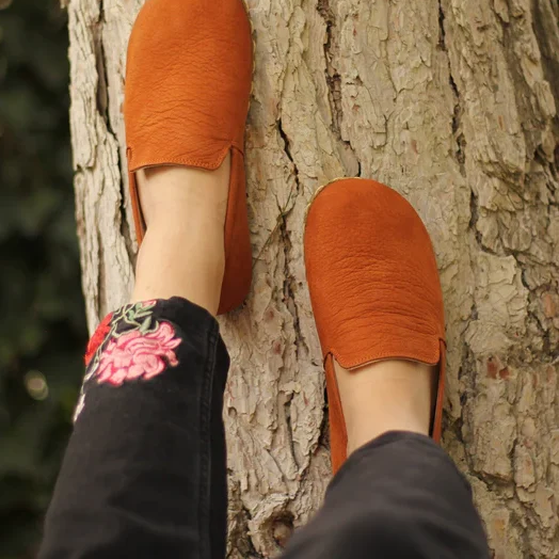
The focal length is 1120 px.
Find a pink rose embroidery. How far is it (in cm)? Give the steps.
Position in the image: (138, 355)
Opposite edges: (96, 373), (178, 338)
Size in the image = √((178 − 96)² + (373 − 338)²) = 89 px
Actual size ≈ 5.4 cm
Depth = focal length × actual size / size in the image = 1120 × 5.4 / 89 = 68.0 cm
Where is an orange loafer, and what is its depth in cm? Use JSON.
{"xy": [194, 99], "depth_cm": 80.5}
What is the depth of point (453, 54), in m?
0.791
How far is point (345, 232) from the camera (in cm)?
78.7
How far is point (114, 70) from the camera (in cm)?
84.8
